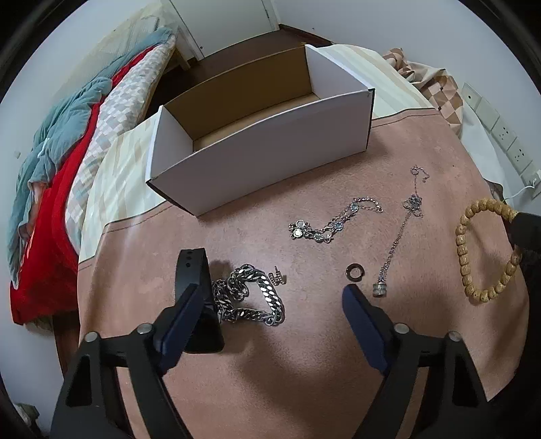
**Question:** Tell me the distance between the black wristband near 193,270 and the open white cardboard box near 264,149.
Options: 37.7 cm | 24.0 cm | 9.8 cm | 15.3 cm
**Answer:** 9.8 cm

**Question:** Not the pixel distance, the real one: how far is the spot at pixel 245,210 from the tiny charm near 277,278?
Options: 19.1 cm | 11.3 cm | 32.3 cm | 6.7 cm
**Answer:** 6.7 cm

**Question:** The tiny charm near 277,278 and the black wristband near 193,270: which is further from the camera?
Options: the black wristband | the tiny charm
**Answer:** the tiny charm

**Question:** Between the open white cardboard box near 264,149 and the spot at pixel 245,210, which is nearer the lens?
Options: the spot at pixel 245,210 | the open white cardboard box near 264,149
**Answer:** the open white cardboard box near 264,149

